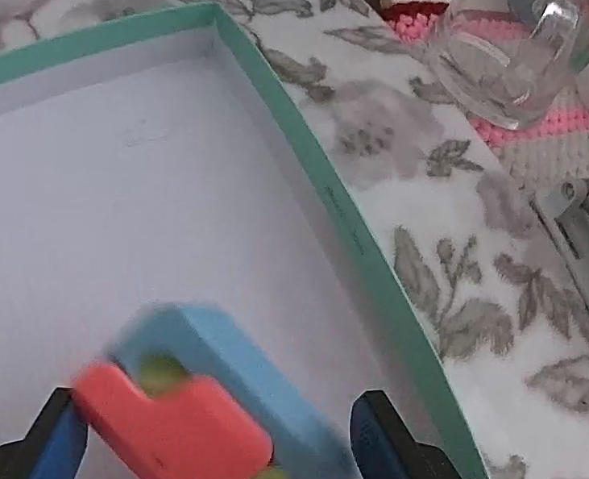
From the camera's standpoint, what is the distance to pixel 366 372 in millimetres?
162

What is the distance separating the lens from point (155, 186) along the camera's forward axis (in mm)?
182

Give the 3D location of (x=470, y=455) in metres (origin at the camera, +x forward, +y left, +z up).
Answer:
(0.131, -0.054, -0.062)

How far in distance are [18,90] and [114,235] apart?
84 mm

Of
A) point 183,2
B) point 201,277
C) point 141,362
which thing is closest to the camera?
point 141,362

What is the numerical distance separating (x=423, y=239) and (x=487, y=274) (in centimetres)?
3.1

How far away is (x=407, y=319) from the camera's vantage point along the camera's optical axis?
0.486 feet

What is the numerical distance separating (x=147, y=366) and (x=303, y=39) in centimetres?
19.5

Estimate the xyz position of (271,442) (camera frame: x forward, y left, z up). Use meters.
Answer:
(0.099, 0.004, -0.043)

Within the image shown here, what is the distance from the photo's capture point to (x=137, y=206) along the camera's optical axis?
0.581 ft

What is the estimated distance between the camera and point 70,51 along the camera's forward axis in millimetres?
183

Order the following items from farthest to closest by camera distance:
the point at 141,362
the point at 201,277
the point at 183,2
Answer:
the point at 183,2
the point at 201,277
the point at 141,362

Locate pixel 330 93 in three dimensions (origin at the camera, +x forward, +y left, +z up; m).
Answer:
(0.225, -0.018, 0.068)

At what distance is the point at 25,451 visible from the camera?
0.261 ft

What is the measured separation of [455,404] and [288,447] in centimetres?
6.0

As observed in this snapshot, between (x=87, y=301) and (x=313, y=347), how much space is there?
0.257 feet

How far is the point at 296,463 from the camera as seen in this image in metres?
0.098

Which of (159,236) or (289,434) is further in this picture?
(159,236)

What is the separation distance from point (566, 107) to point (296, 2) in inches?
7.22

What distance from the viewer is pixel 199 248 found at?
0.569ft

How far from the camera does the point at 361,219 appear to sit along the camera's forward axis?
15.8cm

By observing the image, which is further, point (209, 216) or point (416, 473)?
point (209, 216)

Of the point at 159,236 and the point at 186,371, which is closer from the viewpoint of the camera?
the point at 186,371
